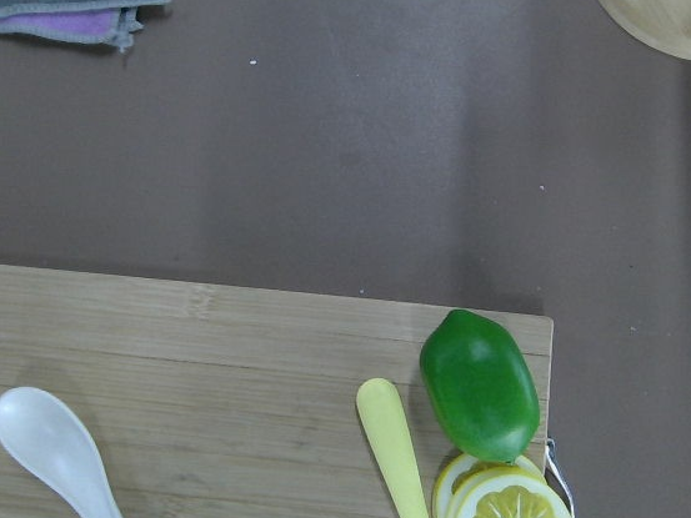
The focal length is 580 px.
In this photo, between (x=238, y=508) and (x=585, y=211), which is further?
(x=585, y=211)

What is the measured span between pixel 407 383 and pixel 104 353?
0.529ft

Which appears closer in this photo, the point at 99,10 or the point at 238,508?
the point at 238,508

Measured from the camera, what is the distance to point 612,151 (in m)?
0.326

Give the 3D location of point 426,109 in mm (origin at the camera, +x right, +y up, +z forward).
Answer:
(47, 87, 335)

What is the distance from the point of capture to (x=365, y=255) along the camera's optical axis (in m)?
0.325

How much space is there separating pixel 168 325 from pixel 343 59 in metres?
0.182

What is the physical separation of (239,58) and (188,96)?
38 millimetres

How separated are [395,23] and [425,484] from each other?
260mm

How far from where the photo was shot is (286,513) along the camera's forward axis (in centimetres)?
29.3

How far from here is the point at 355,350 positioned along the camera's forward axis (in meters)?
0.302

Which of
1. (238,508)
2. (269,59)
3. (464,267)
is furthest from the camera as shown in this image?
(269,59)

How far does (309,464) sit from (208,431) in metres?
0.055

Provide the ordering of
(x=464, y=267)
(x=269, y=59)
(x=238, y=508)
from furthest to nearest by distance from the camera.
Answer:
(x=269, y=59) > (x=464, y=267) > (x=238, y=508)

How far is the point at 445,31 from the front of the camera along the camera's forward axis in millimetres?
340

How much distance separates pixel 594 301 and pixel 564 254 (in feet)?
0.101

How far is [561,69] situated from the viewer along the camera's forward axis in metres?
0.334

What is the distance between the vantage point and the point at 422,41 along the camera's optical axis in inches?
13.40

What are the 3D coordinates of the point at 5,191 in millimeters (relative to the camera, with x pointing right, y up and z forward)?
(-196, 39, 339)

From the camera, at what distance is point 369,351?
302 millimetres

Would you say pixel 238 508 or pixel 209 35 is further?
pixel 209 35

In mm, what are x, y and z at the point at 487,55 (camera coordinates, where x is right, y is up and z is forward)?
(83, 119, 337)

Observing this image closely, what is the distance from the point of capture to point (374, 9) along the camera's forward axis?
344 mm
